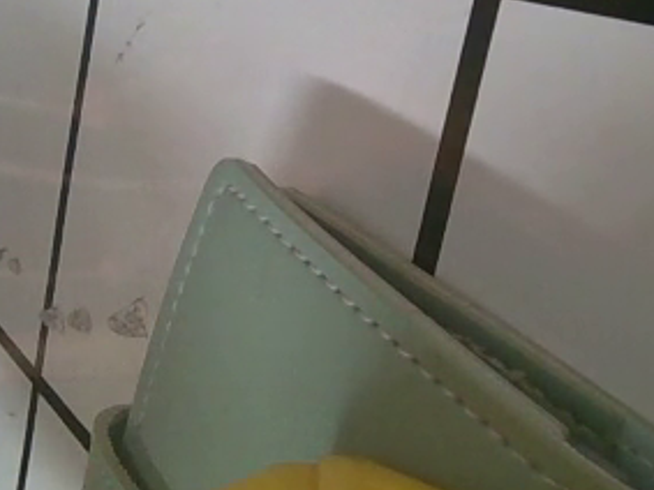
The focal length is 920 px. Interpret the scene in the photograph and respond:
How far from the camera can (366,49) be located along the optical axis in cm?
11.7

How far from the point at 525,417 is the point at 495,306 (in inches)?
0.96

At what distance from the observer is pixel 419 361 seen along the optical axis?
3.45 inches

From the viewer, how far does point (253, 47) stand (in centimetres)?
13.6

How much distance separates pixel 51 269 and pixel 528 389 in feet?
0.413

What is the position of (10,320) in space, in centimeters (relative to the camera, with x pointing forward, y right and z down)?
(21.1, -7.3, 1.7)

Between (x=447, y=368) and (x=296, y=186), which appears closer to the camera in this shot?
(x=447, y=368)

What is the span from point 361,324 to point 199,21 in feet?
0.245

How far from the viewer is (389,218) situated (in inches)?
4.53

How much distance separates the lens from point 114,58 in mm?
170

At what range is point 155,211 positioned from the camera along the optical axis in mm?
159

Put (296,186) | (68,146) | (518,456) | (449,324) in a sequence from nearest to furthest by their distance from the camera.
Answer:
(518,456), (449,324), (296,186), (68,146)

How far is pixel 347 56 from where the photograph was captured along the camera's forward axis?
12.0 cm

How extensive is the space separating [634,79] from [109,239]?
0.111 metres

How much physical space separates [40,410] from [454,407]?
138 mm

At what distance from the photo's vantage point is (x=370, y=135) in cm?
11.7

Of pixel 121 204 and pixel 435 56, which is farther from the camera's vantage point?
pixel 121 204

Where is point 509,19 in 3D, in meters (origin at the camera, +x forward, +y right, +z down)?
(0.100, 0.020, -0.025)

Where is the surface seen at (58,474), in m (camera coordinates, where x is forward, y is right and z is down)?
(0.192, -0.056, 0.048)

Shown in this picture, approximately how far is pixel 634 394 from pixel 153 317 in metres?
0.093

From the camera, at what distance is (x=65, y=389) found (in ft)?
0.618

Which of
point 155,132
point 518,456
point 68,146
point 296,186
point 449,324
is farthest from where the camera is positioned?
point 68,146

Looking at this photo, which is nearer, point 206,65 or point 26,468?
point 206,65
